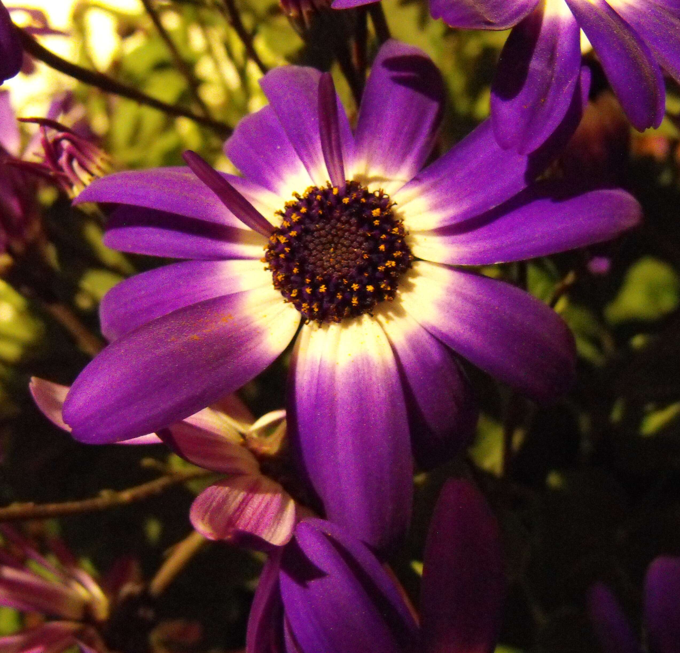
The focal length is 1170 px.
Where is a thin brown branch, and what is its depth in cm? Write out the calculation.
Position in the image: (113, 84)
Opposite edges: (23, 45), (229, 133)
Apparent size = √((229 − 23)² + (133 − 45)²) = 224 px
Real size ≈ 2.2 cm
Depth = focal length × real size / apparent size = 1170 × 2.2 / 224 = 11.5 cm
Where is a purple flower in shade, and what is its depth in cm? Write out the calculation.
Position in the image: (341, 281)
Opposite edges: (76, 379), (631, 200)
Apparent size = √((631 − 76)² + (379 − 200)²) = 583 px
Real size ≈ 5.2 cm
Depth = focal length × real size / apparent size = 1170 × 5.2 / 583 = 10.4 cm
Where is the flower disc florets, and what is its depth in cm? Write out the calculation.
Position in the image: (337, 251)
Opposite edges: (281, 292), (393, 213)
Apparent size = √((393 − 281)² + (292 − 213)²) = 137 px
Real size ≈ 1.3 cm
Depth = focal length × real size / apparent size = 1170 × 1.3 / 137 = 11.1 cm
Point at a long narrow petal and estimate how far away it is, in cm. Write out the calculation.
Position in the image: (178, 366)
Opposite edges: (66, 421), (294, 309)
Apparent size = √((294 − 66)² + (421 − 309)²) = 254 px
Real size ≈ 2.1 cm
Depth = focal length × real size / apparent size = 1170 × 2.1 / 254 = 9.7 cm
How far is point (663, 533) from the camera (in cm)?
13.7
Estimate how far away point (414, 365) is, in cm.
10.4
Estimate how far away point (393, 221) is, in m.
0.110
